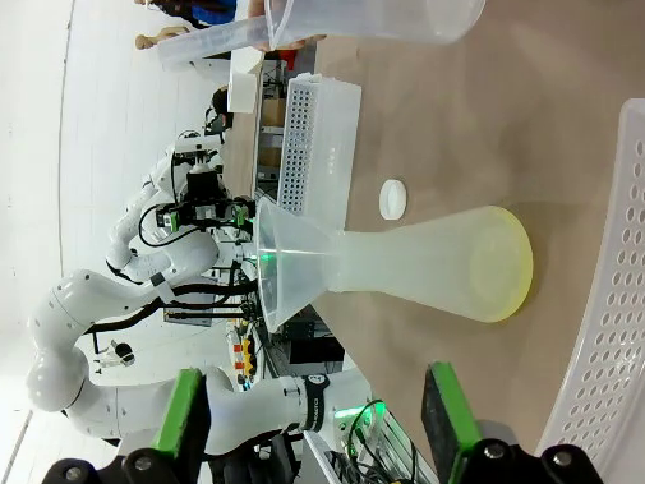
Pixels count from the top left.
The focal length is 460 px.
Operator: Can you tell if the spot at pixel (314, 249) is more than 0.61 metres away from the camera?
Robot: No
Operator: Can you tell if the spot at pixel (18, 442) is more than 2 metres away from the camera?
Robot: Yes
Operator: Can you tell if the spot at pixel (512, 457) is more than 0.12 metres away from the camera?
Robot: No
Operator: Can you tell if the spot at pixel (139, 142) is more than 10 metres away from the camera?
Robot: No
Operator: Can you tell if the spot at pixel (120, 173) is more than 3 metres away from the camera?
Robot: Yes
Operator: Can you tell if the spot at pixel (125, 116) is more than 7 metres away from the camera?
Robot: No
